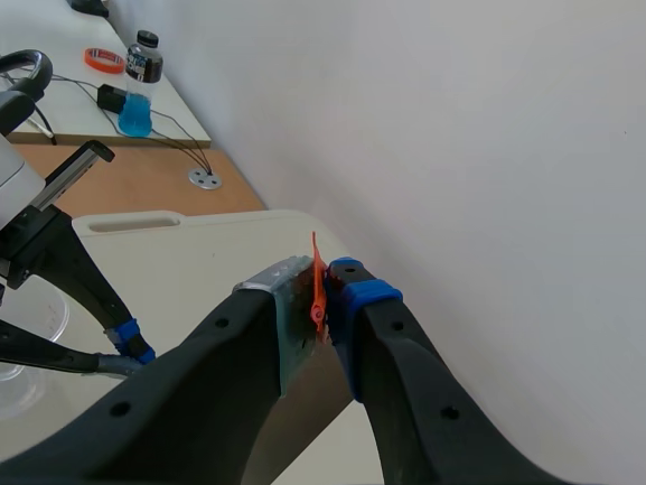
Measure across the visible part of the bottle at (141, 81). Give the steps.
Actual size ≈ 22.4 cm
Endpoints: (135, 136), (148, 32)
Size in the image = √((148 − 135)² + (136 − 32)²) = 105 px
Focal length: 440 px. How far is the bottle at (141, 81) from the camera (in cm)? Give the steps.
Depth = focal length × actual size / size in the image = 440 × 22.4 / 105 = 93.9 cm
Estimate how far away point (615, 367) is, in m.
0.56
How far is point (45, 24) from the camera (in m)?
1.14
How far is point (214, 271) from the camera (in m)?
0.52
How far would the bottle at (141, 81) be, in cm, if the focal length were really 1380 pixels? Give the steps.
Depth = focal length × actual size / size in the image = 1380 × 22.4 / 105 = 294.4 cm
